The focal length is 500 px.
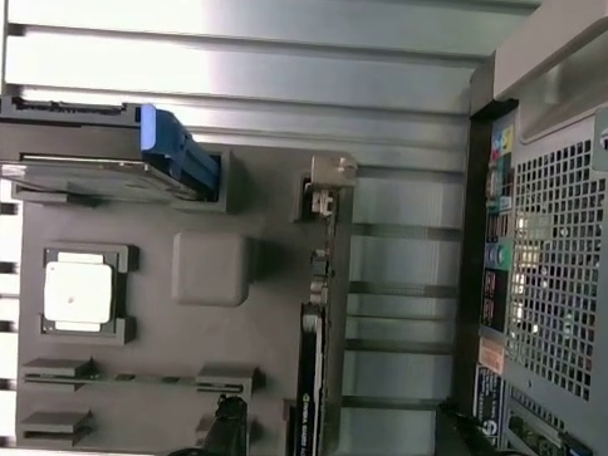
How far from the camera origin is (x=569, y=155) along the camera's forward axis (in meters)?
0.226

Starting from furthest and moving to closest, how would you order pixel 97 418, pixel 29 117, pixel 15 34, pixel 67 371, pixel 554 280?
pixel 15 34, pixel 97 418, pixel 67 371, pixel 554 280, pixel 29 117

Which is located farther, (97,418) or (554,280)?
(97,418)

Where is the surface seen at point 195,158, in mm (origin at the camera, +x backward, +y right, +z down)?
(-238, -51, -32)

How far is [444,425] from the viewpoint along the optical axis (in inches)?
5.19

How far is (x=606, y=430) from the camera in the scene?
0.181 metres

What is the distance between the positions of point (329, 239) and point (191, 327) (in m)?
0.126

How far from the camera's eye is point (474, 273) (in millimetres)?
322

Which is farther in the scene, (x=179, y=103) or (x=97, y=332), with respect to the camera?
(x=179, y=103)

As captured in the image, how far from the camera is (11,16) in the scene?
347 mm

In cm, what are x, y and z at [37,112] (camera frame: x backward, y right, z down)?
(-18.6, -9.8, -4.2)

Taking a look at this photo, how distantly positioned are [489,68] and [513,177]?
68 millimetres

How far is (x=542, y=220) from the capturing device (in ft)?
0.817

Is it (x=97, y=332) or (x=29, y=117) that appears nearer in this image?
(x=29, y=117)

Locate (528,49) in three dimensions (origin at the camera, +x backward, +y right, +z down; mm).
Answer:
(-245, 111, -88)

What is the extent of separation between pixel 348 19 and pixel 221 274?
0.230 m

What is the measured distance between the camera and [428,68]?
343 mm

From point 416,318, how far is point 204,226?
0.518ft

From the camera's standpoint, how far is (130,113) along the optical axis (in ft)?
0.608

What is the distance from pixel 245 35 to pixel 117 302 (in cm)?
19.7

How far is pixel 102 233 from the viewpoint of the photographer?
330 millimetres

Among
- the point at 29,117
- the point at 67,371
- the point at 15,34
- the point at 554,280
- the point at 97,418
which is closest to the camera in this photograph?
the point at 29,117

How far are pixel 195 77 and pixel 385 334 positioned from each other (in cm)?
21.9
